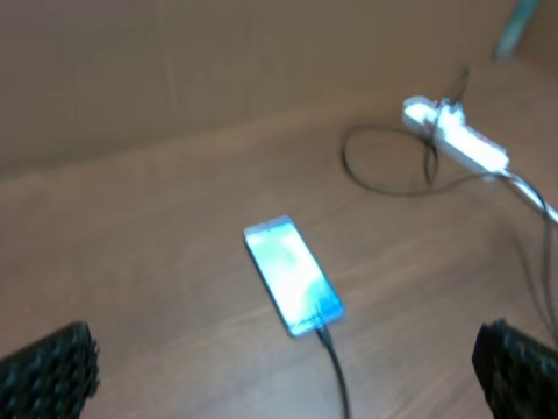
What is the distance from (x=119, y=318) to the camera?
448 mm

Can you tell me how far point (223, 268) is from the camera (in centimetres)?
50.2

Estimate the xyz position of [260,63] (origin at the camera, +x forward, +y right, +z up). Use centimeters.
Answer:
(67.1, -3.2, 25.9)

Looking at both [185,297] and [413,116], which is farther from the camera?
[413,116]

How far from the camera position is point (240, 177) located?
0.622m

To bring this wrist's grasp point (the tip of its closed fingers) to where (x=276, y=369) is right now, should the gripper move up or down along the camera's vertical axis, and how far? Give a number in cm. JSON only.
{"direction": "down", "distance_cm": 14.2}

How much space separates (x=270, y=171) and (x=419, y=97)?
40.6cm

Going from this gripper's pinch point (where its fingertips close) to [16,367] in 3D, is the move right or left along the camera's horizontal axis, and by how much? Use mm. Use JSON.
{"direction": "left", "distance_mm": 46}

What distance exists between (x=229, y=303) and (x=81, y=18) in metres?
0.427

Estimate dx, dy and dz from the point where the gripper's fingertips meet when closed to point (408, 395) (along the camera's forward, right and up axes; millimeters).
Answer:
(307, 140, -165)

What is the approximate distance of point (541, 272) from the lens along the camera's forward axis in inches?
20.35

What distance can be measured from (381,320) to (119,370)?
0.306 meters

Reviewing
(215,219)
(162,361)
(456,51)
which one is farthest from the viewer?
(456,51)

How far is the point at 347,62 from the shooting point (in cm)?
75.5

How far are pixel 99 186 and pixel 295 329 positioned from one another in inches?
15.08

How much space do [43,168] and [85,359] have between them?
63.9 cm

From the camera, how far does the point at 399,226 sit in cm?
56.2

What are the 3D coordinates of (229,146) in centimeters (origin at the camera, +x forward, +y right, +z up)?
(67.6, -8.8, 11.3)

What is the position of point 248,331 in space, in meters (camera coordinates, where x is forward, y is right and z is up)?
(0.444, -0.036, -0.143)

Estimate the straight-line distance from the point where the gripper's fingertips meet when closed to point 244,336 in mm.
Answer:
365

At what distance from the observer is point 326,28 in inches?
26.79

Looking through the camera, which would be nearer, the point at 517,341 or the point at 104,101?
the point at 517,341

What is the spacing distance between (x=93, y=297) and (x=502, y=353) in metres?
0.478

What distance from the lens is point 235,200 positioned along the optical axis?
0.585 m

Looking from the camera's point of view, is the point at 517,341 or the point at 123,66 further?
the point at 123,66

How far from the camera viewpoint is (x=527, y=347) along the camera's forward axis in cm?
8.1

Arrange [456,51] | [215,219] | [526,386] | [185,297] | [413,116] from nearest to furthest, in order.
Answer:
[526,386]
[185,297]
[215,219]
[413,116]
[456,51]
